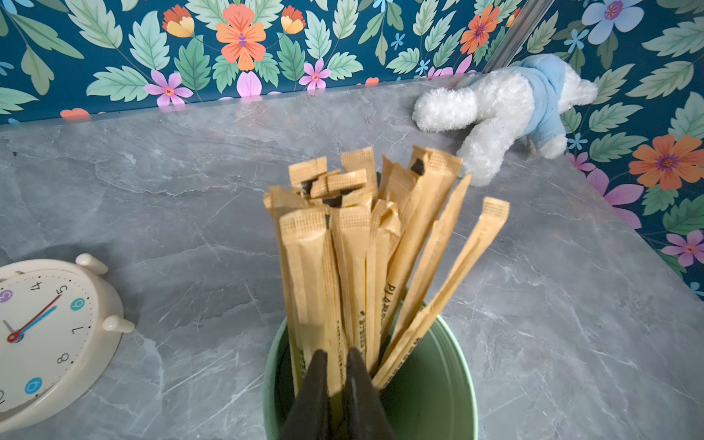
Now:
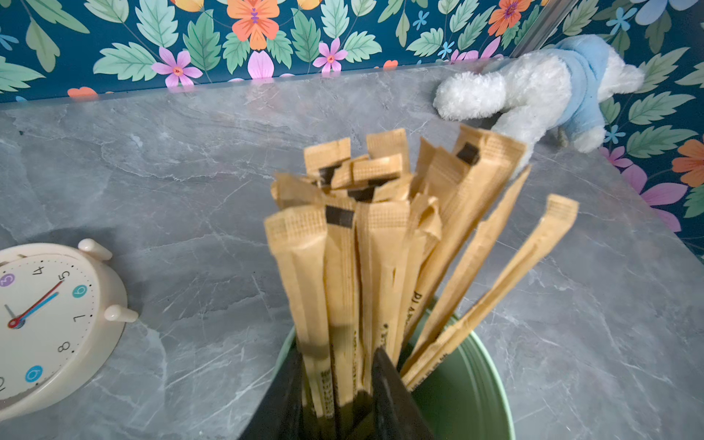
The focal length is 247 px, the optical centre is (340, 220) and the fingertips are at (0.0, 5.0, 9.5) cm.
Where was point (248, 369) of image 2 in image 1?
[243, 372]
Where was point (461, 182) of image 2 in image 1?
[412, 190]
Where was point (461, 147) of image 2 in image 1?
[414, 162]
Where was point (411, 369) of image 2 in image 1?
[391, 355]
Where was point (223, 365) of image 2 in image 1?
[219, 370]
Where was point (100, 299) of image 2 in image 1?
[98, 310]
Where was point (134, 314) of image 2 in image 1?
[131, 324]
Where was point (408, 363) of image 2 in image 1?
[388, 350]
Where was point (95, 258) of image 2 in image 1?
[92, 272]
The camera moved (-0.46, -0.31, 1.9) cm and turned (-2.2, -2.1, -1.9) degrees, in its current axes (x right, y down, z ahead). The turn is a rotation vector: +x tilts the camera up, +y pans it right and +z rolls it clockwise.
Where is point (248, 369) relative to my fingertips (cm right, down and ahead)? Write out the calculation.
Match in image 1: (243, 372)
Lens distortion: small
With the camera's turn undone = (243, 372) rotated by (2.2, 2.1, 1.9) degrees = (251, 354)
Parallax in y = 354 - 369 = -15 px
Pixels from centre = 354 - 220 = 134 px
Depth = (focal length * move down - pixels from centre * move ahead) / parallax = (247 * (-0.31) - 134 * 1.9) / (-15) = (-76.57 - 254.6) / (-15) = -331.17 / (-15) = 22.1 cm
Right of the camera: about -8.2 cm
Down from the camera: about 12.4 cm
From the fingertips = (right, down, depth) - fingertips = (-8.2, 12.4, 22.1) - (0.0, 5.0, 9.5) = (-8.2, 7.4, 12.6) cm
Would the fingertips close on that exact spot? no
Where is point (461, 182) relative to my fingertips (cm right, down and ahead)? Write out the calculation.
Match in image 1: (412, 190)
Lens distortion: small
With the camera's turn undone = (412, 190) rotated by (2.2, 2.1, 1.9) degrees = (423, 183)
Parallax in x = 423 - 461 = -38 px
Pixels from centre = 423 - 340 = 83 px
Depth = (focal length * move right - pixels from centre * move ahead) / parallax = (247 * (-0.46) - 83 * 1.9) / (-38) = (-113.62 - 157.7) / (-38) = -271.32 / (-38) = 7.1 cm
Right of the camera = (x - centre x) * depth / focal length = (461 - 340) * 7.1 / 247 = 3.5 cm
Down from the camera = (y - centre y) * depth / focal length = (182 - 220) * 7.1 / 247 = -1.1 cm
From the fingertips = (right, down, depth) - fingertips = (3.5, -1.1, 7.1) - (0.0, 5.0, 9.5) = (3.5, -6.1, -2.4) cm
Would the fingertips close on that exact spot? no
